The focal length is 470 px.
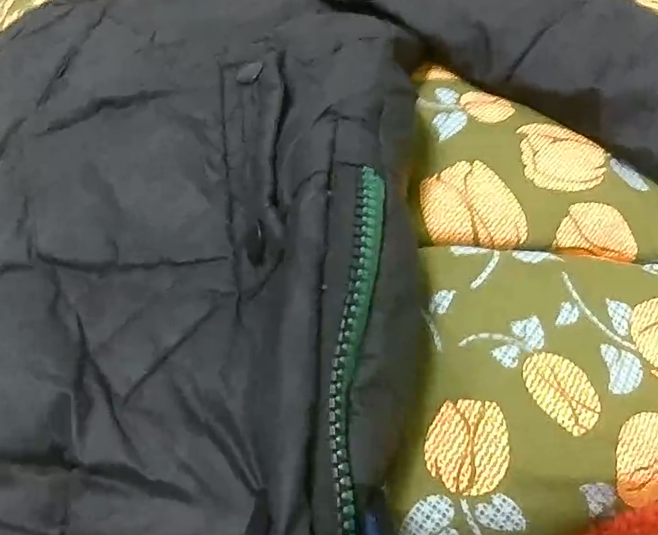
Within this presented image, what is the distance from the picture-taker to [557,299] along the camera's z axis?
0.171 metres

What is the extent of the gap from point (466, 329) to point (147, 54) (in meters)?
0.278

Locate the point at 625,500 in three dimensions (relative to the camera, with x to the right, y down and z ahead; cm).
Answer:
(10.8, 7.6, 12.6)

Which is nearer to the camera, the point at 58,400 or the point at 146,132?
the point at 58,400

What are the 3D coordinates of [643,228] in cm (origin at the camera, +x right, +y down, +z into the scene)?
(14.7, -2.7, 18.5)

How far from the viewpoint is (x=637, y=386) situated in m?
0.147

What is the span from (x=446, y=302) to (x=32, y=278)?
0.177m

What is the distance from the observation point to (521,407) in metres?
0.148

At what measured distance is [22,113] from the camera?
0.284 metres

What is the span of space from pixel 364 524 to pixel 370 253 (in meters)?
0.074

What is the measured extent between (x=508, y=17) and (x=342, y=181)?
7.01 inches

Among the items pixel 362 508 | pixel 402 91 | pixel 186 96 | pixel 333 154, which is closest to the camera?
pixel 362 508

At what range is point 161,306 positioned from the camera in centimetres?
16.3

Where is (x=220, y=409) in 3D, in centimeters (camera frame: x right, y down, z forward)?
(-3.5, 4.5, 14.2)

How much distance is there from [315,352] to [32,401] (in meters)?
0.112

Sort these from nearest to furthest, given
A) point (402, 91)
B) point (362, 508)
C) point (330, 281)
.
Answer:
point (362, 508) → point (330, 281) → point (402, 91)

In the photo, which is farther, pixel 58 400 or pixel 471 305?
pixel 471 305

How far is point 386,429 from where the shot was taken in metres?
0.115

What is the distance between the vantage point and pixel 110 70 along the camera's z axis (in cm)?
28.7

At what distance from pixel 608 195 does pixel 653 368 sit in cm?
8.7

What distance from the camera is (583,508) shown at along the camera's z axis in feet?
0.417

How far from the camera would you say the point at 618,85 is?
0.673 feet

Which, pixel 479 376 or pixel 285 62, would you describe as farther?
pixel 285 62
